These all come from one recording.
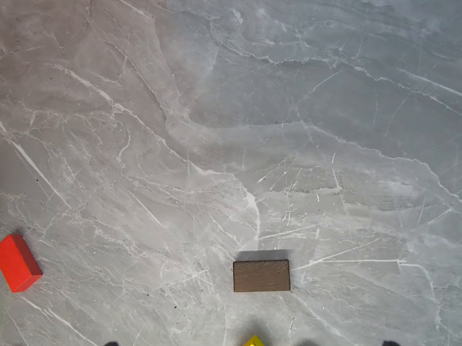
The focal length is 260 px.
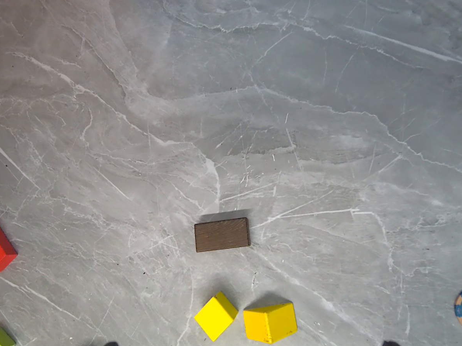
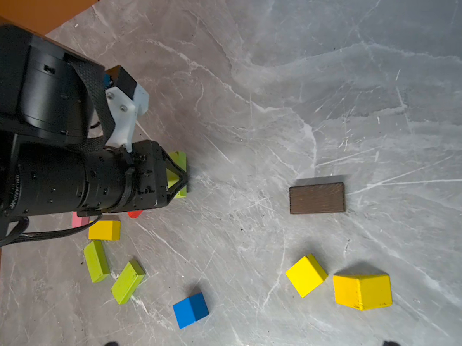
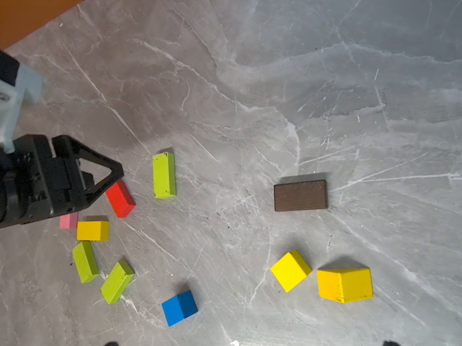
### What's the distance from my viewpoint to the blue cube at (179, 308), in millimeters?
336

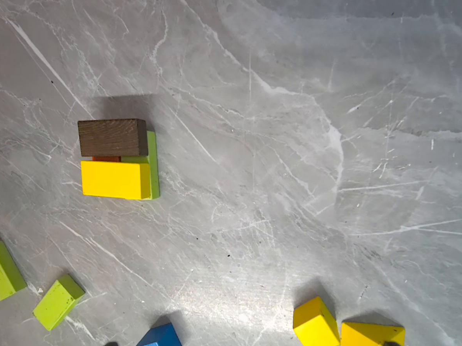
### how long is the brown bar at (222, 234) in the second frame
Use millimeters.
62

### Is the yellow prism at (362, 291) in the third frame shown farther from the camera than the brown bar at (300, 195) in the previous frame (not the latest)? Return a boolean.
False

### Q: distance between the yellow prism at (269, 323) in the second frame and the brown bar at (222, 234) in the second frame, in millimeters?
98

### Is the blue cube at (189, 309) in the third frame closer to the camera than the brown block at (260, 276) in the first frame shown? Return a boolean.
False

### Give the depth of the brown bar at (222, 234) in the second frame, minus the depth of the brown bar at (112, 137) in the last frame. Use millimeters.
58

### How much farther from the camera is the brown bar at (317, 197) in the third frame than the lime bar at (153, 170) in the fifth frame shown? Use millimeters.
39

